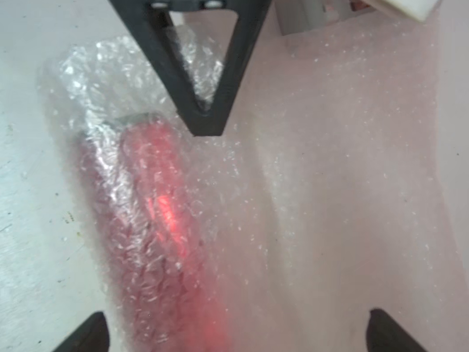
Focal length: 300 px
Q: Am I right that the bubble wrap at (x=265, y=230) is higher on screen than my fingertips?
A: Yes.
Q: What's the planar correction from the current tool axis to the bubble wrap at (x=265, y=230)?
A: 1.5cm to the right / 5.6cm down.
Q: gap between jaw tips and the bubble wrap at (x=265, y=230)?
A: Roughly 12.7cm.
